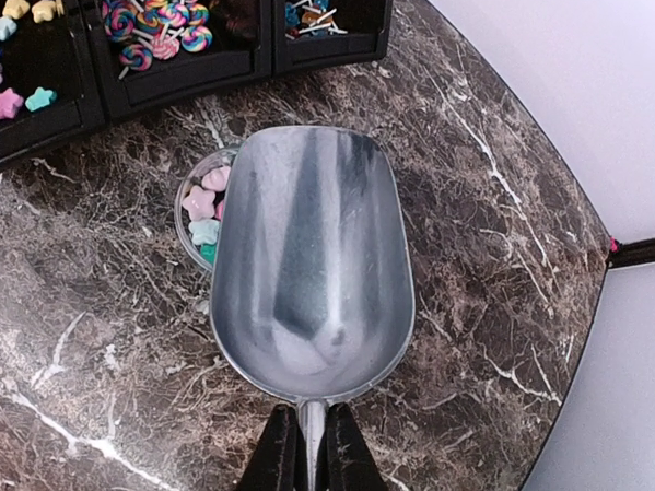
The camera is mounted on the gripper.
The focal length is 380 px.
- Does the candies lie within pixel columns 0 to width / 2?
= yes
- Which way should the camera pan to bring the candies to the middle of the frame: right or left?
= left
